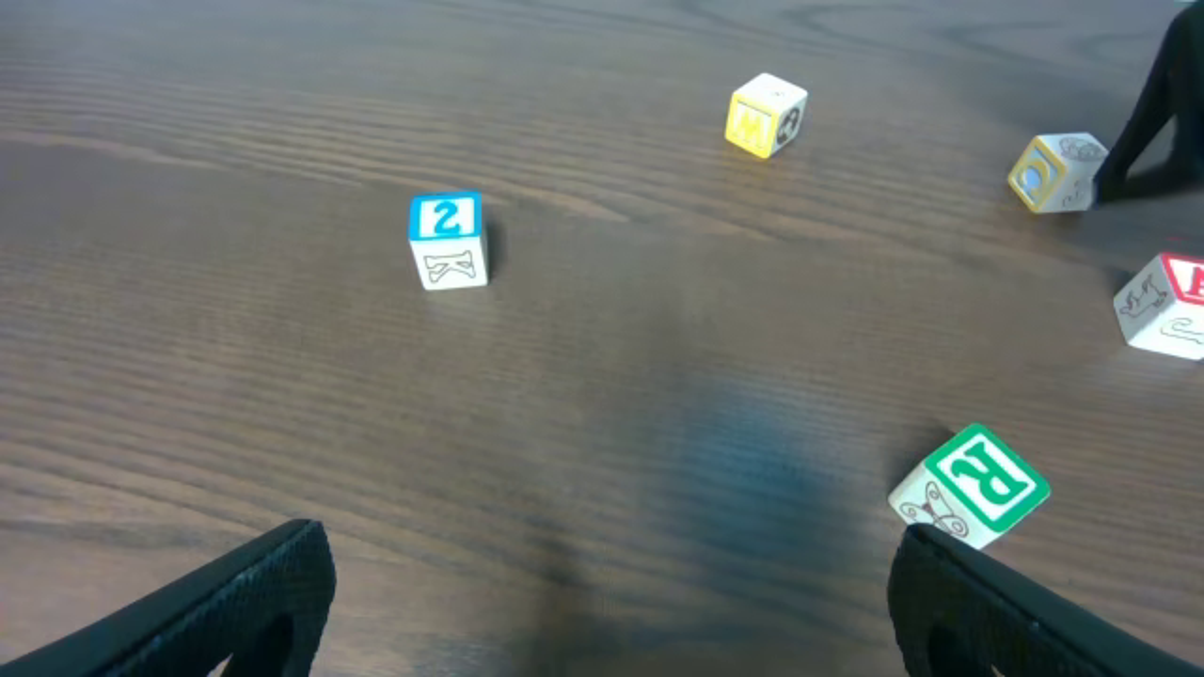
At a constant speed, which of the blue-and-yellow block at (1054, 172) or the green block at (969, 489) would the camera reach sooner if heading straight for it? The green block.
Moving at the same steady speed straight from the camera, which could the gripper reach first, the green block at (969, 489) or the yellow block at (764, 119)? The green block.
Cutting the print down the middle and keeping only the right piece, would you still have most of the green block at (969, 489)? Yes.
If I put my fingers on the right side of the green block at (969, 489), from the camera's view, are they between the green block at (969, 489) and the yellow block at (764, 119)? No.
